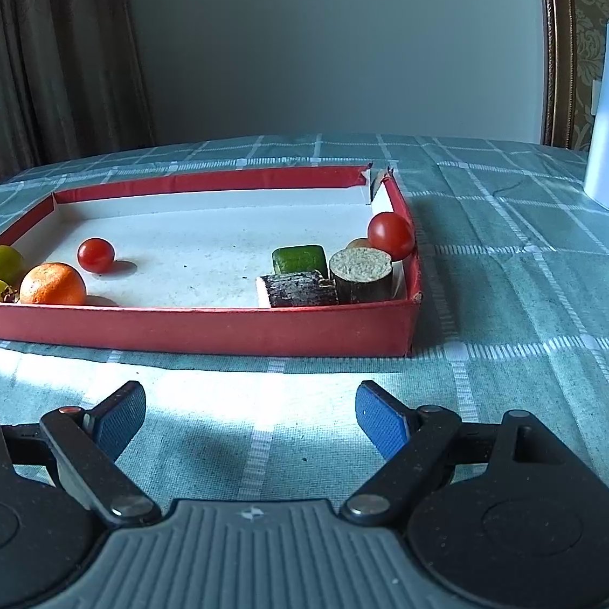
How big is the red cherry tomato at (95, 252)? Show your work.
Physical size ≈ 2.7 cm
Endpoints: (93, 237), (98, 275)
Size in pixels = sqrt((98 - 93)^2 + (275 - 237)^2) = 38 px
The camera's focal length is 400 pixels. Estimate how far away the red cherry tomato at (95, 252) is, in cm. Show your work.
Depth = focal length * physical size / size in pixels = 400 * 2.7 / 38 = 28.4 cm
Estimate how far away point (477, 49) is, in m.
0.76
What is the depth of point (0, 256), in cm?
26.9
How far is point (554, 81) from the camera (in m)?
0.62
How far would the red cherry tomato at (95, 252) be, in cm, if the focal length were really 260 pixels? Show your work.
Depth = focal length * physical size / size in pixels = 260 * 2.7 / 38 = 18.5 cm
